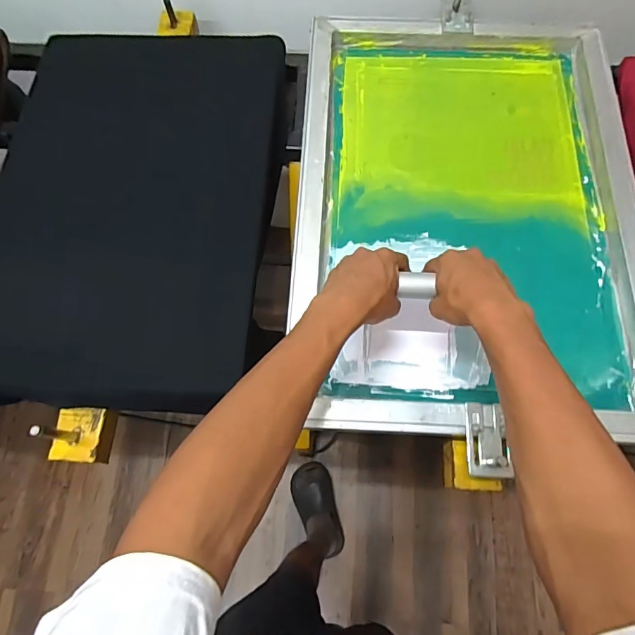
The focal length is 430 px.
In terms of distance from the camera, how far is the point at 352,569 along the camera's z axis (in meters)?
1.203

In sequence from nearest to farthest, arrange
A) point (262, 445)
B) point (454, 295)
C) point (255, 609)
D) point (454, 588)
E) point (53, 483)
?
1. point (262, 445)
2. point (454, 295)
3. point (255, 609)
4. point (454, 588)
5. point (53, 483)

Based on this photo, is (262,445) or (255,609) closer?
(262,445)

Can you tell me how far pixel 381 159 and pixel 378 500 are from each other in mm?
1010

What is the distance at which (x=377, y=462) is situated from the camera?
1.300m

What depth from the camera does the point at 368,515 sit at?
125.6cm

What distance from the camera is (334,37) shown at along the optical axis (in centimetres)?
72.2

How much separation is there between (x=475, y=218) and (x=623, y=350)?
0.256 meters

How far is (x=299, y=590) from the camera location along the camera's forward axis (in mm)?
731

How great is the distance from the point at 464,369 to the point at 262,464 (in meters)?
0.336

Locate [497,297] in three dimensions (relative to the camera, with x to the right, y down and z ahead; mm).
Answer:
(157, -17, 369)

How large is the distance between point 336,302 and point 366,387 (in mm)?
188

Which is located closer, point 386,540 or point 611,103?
point 611,103

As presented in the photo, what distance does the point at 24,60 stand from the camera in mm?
923

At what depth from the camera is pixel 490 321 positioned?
356 mm

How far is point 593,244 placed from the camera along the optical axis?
0.586m

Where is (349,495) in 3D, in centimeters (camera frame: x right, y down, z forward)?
(10.0, 54.2, 127.7)

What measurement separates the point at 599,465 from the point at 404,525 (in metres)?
1.109

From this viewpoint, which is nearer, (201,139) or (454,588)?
(201,139)

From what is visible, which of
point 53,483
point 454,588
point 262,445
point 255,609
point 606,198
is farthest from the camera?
point 53,483

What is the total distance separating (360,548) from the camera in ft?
4.001

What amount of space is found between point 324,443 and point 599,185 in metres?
0.982

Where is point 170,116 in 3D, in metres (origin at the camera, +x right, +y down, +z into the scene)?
(-0.212, -0.291, 0.634)
